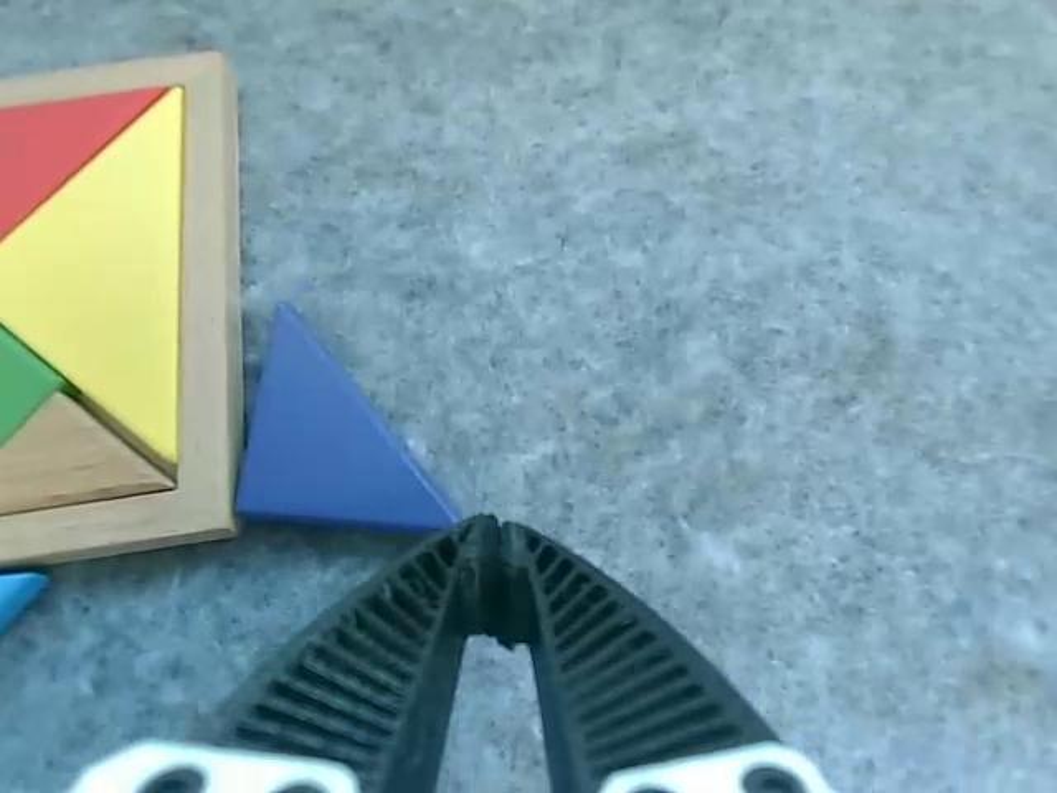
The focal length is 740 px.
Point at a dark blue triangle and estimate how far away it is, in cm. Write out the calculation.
Location: (322, 436)
Endpoints: (240, 515), (374, 410)
Apparent size = sqrt((374 - 240)**2 + (515 - 410)**2) = 170 px
Actual size ~ 3.3 cm
Depth = focal length * actual size / apparent size = 740 * 3.3 / 170 = 14.4 cm
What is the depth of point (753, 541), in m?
0.15
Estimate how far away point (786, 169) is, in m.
0.18
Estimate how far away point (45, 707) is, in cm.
14.4
